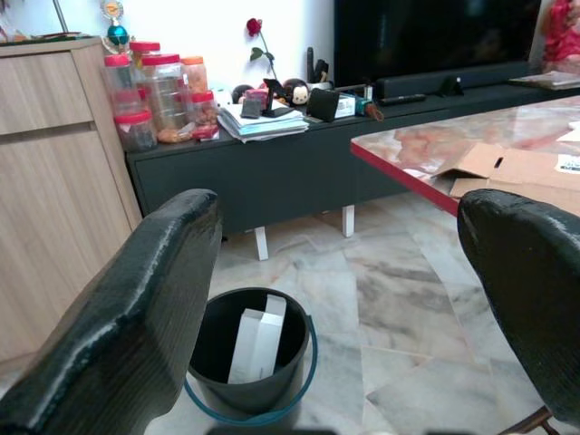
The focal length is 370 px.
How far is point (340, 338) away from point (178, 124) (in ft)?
2.786

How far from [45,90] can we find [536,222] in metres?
0.970

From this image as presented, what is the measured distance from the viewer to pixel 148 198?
44.67 inches

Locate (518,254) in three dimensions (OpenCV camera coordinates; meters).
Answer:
(0.049, 0.009, 0.076)

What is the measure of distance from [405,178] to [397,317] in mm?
854

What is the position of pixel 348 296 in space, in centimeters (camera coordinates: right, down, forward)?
(21.6, 30.2, 128.3)

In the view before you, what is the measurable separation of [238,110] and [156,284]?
1.248 meters

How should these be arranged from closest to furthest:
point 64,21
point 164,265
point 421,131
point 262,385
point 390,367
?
point 164,265 < point 421,131 < point 262,385 < point 390,367 < point 64,21

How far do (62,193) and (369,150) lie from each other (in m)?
0.769

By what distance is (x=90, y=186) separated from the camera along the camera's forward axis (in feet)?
3.012

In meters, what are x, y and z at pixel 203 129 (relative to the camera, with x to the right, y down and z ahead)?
(-0.268, -0.262, 1.186)

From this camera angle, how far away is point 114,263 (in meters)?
0.064

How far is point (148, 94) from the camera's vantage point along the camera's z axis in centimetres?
114.3

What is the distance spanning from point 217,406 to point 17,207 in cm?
66.3

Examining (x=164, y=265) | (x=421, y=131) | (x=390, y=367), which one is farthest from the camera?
(x=390, y=367)

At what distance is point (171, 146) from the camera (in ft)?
3.726

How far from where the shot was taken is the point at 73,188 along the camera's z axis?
907 mm

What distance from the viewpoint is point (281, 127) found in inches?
44.86

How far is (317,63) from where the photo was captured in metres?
1.545

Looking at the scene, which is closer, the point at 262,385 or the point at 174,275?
the point at 174,275

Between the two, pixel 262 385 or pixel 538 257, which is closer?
pixel 538 257

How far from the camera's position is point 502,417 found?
878 millimetres

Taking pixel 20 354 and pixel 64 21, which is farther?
pixel 64 21
